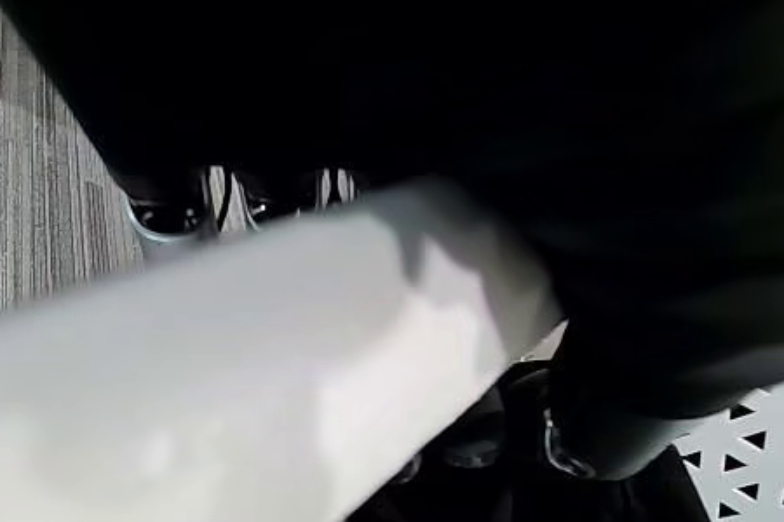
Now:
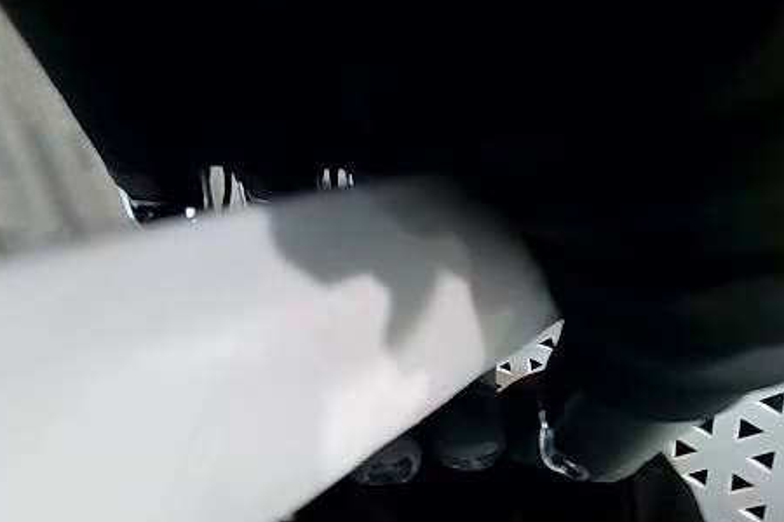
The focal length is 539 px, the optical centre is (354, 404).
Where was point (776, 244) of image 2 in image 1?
on the gripper
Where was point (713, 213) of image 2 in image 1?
on the gripper
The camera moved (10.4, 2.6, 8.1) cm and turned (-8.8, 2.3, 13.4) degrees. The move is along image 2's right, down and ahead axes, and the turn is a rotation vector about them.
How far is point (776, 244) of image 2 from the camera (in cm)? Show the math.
Match in image 1: it moves with the camera, so can't triangulate
Depth by eye ~ 6.1 cm
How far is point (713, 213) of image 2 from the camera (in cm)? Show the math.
Match in image 1: it moves with the camera, so can't triangulate
Depth by eye ~ 5.8 cm
